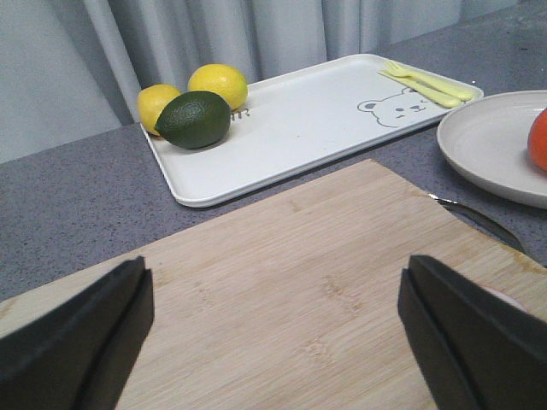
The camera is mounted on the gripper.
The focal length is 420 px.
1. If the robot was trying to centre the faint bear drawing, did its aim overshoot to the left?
yes
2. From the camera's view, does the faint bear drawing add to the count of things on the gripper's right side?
yes
